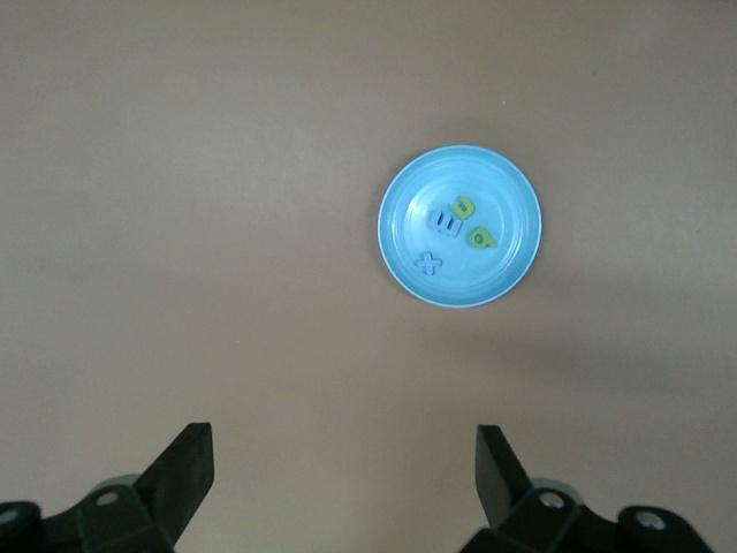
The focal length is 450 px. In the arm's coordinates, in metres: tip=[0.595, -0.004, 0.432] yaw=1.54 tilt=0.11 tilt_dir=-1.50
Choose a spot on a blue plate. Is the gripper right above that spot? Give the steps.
Blue plate: at (458, 213)
Spot straight below the gripper: (401, 294)
Gap right in the picture ≈ 0.075 m
Gap up in the picture ≈ 0.105 m
Picture right, in the arm's axes = (cos(yaw), sin(yaw)) = (cos(1.54), sin(1.54)) = (0.031, 1.000)
Picture up, in the arm's axes = (-sin(yaw), cos(yaw)) = (-1.000, 0.031)
Move = gap right × picture right + gap up × picture up = 0.075 × (0.031, 1.000) + 0.105 × (-1.000, 0.031) = (-0.103, 0.078) m
Goal = tip + move = (0.595, -0.004) + (-0.103, 0.078) = (0.492, 0.074) m
Length of the move = √((-0.103)² + 0.078²) = 0.129 m
Lined up (within 0.02 m)? 0.129 ≥ 0.02, so no
